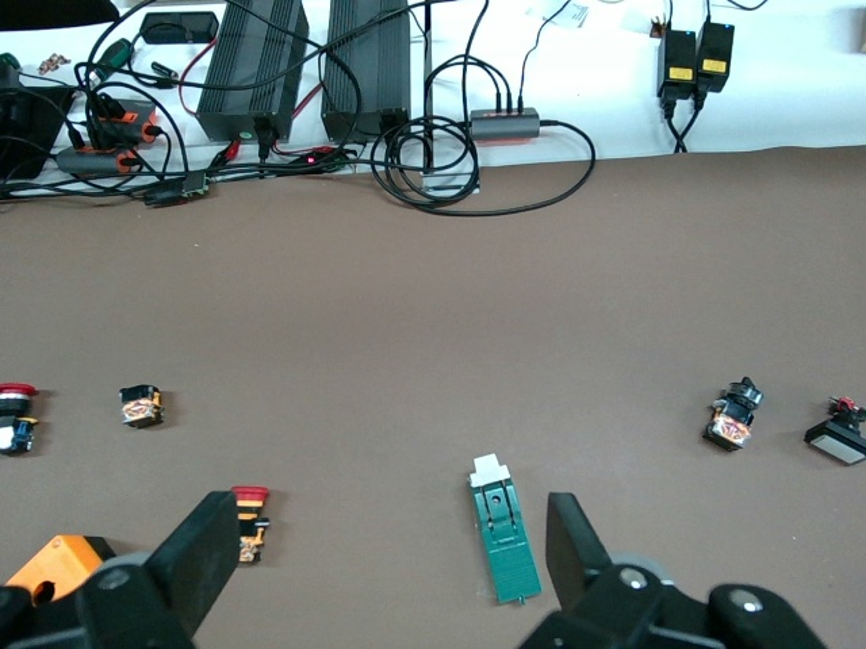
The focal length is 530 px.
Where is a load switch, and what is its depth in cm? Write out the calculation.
Location: (502, 541)
Opposite edges: (483, 457), (521, 602)
Size in the image = √((521 - 483)² + (602 - 457)²) = 150 px
True size ≈ 13.8 cm
Depth = focal length · true size / size in the image = 530 · 13.8 / 150 = 48.8 cm
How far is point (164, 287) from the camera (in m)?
0.682
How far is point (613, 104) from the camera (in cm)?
76.5
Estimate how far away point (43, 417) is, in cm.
62.3
